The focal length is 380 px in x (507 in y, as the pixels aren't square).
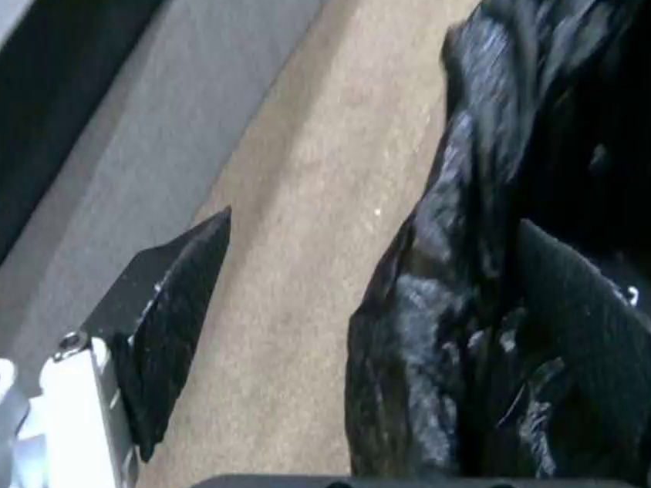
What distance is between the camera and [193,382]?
0.39 metres

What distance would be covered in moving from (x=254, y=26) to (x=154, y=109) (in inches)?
5.26

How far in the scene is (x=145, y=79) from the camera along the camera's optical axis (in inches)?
12.02

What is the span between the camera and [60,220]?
0.29 m

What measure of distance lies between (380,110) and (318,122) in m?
0.08

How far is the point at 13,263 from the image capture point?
26.7 cm

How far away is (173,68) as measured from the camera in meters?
0.33

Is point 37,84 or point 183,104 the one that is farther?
point 183,104

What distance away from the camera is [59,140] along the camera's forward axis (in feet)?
0.85

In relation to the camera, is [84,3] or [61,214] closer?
[84,3]

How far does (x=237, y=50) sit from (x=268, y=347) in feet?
0.76

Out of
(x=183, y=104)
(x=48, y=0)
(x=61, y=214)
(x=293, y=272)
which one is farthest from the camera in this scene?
(x=293, y=272)

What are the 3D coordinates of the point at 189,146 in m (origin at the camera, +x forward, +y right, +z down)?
(0.377, -0.135, -0.073)

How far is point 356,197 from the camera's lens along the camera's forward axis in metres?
0.42

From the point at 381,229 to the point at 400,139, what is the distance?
0.09 meters

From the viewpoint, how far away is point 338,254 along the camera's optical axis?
402 millimetres

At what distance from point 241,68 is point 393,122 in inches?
6.98

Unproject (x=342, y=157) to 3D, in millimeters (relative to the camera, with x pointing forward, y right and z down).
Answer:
(434, 21, -75)

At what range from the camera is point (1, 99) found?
212 mm

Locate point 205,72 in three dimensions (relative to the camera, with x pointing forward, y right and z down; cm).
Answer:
(36.0, -11.4, -12.4)

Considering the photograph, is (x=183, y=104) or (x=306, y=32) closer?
(x=183, y=104)

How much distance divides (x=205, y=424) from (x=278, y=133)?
0.833 ft

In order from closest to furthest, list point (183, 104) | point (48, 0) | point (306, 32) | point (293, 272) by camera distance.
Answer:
point (48, 0) < point (183, 104) < point (293, 272) < point (306, 32)
